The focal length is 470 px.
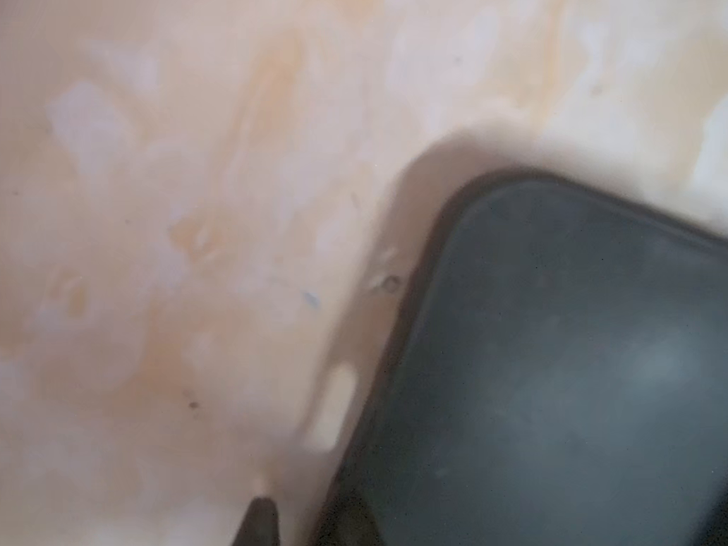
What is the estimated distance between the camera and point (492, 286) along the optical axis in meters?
0.085

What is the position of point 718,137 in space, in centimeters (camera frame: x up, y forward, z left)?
(1.9, 7.9, -5.3)

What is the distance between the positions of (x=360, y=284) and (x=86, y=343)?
56mm

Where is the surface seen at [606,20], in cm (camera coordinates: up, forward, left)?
(3.5, 7.4, -3.5)

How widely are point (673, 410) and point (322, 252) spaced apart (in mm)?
67

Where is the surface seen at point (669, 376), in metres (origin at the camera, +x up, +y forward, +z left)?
(-0.016, 0.090, -0.052)

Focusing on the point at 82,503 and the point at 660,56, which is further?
the point at 82,503

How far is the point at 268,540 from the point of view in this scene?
81 mm

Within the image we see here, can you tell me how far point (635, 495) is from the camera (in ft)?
0.320

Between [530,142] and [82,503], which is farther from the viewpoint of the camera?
[82,503]

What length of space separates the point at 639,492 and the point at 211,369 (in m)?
0.083

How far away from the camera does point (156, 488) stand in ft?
0.328

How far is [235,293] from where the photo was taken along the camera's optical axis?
87 mm

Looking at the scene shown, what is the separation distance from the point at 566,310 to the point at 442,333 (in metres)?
0.021

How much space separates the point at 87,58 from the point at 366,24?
0.156ft

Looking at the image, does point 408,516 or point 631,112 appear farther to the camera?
point 408,516

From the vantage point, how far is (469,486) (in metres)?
0.097

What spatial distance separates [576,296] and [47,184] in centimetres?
9.6

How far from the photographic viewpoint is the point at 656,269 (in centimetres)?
8.5

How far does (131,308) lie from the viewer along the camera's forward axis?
8.8 centimetres

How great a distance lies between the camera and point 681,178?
3.18 inches
